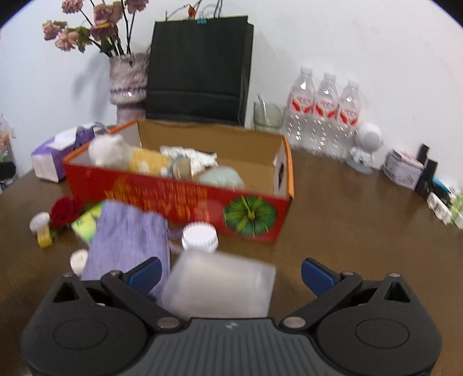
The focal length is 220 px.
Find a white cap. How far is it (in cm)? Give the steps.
Position in the image: (200, 236)
Opposite edges: (182, 234), (217, 239)
Apparent size = √((217 - 182)² + (239 - 234)²) = 35 px
Actual size ≈ 3.9 cm
Depth = focal length · actual size / apparent size = 220 · 3.9 / 35 = 24.5 cm
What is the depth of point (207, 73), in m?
0.428
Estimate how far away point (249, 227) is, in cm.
24.9
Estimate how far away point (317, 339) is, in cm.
4.7
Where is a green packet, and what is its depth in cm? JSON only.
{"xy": [86, 224], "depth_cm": 22.3}
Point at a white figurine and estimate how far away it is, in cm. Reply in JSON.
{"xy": [366, 147], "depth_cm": 47.8}
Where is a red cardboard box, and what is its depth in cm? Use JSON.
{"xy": [179, 200], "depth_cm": 24.3}
